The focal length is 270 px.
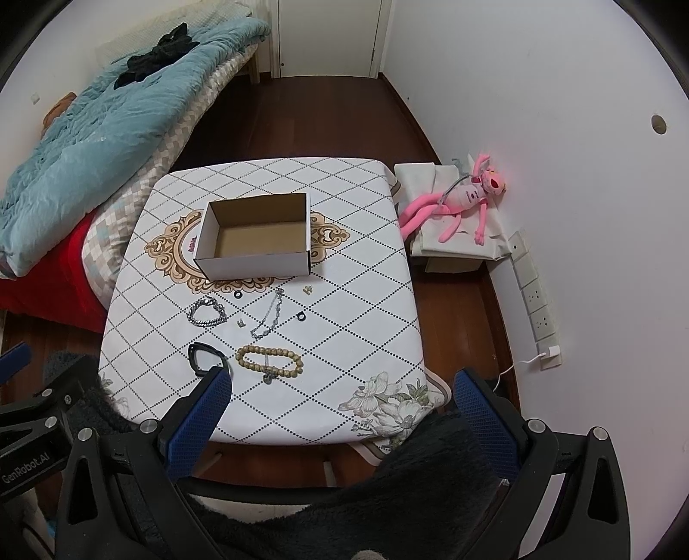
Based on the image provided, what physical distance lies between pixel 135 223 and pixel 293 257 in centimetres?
47.4

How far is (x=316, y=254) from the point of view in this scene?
454 mm

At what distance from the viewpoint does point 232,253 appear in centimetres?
44.0

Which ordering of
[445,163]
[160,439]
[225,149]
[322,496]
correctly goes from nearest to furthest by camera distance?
[160,439], [322,496], [445,163], [225,149]

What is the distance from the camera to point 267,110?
4.666 feet

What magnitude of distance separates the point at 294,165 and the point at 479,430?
0.60 m

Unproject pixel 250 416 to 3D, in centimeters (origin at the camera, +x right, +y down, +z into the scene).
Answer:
(-13.1, 17.7, 33.6)

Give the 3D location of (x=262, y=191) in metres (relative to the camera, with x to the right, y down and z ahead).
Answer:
(-0.167, -0.211, 0.509)

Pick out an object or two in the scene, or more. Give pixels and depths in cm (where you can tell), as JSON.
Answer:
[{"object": "pink plush toy", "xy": [464, 204], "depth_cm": 82.2}, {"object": "wooden bead bracelet", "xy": [269, 362]}, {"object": "silver chain bracelet", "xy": [208, 312]}, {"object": "black band", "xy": [205, 358]}, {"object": "empty white cardboard box", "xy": [256, 237], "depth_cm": 45.7}, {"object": "patterned table", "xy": [345, 328], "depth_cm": 40.4}]

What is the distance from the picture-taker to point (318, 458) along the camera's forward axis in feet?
2.26

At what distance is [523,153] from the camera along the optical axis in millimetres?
604

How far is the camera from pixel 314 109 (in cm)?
145.4

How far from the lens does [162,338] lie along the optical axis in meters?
0.37

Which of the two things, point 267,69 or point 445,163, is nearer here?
point 445,163

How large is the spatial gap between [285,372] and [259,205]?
28.1 centimetres

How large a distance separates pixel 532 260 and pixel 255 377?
80.4 centimetres

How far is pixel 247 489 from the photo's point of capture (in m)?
0.32
